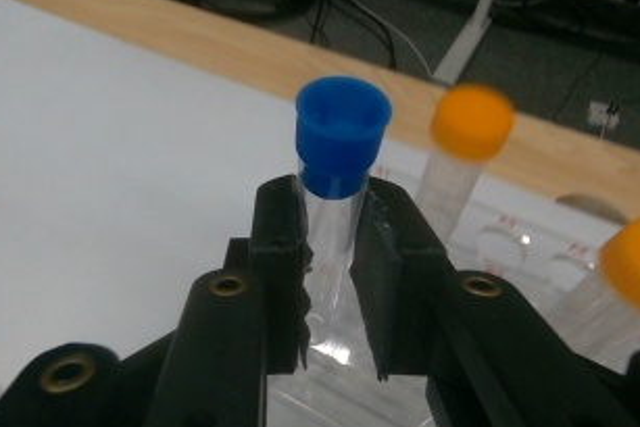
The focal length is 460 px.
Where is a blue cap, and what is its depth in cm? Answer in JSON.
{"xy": [342, 107], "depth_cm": 6.7}
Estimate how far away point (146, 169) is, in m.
0.272
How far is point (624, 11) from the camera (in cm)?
163.2
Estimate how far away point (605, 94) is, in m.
1.335
